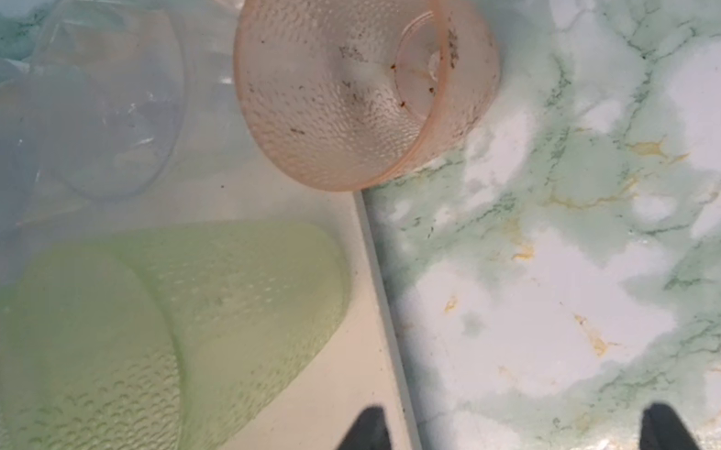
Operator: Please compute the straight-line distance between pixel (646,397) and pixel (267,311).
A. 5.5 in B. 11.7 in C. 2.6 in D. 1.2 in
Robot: A
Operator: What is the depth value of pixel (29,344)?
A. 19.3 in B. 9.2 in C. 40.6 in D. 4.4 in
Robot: B
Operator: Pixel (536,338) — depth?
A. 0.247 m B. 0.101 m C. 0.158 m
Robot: A
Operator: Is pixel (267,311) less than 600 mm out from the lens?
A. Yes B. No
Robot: A
